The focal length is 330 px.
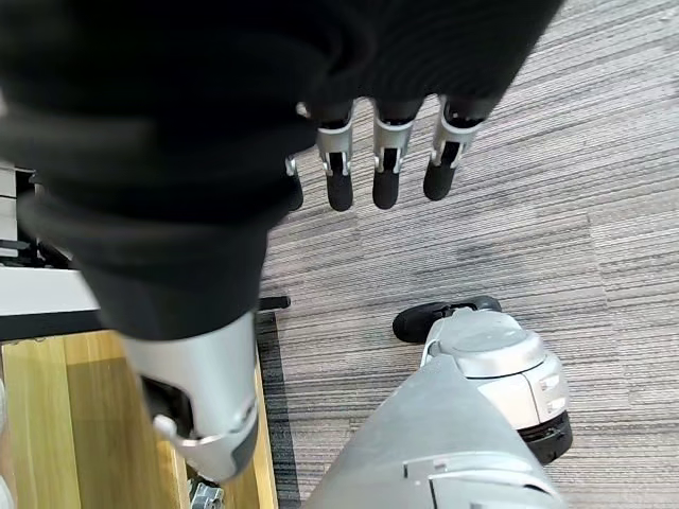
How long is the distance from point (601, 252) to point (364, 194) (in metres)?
0.379

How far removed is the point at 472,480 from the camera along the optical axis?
10.7cm

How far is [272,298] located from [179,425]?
0.601 meters

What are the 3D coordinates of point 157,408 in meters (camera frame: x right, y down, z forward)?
(-0.031, 0.026, 0.062)

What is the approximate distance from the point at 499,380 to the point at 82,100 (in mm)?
262

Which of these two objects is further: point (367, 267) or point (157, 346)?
point (367, 267)

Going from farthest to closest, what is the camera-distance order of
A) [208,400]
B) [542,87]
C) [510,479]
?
[542,87]
[510,479]
[208,400]

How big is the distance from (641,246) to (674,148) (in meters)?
0.143

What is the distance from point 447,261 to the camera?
1.884 feet

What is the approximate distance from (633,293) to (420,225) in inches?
12.41

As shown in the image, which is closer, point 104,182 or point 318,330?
point 104,182

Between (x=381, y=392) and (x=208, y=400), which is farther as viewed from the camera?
(x=381, y=392)

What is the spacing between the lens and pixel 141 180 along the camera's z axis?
0.122ft

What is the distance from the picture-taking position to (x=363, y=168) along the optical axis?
640 mm

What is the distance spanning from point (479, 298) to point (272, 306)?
0.371 m

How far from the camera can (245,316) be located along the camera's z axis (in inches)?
2.57

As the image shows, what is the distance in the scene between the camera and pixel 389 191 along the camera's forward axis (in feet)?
0.602

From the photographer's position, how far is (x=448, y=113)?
114 mm

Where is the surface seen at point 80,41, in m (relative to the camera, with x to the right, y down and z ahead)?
(-0.021, -0.020, 0.028)

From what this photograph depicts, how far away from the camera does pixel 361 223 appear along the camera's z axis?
63.8 cm

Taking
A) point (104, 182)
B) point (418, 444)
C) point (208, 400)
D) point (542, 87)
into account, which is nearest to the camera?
point (104, 182)

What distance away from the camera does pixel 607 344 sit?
487mm

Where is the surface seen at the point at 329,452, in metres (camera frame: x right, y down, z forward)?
(0.010, 0.353, 0.651)
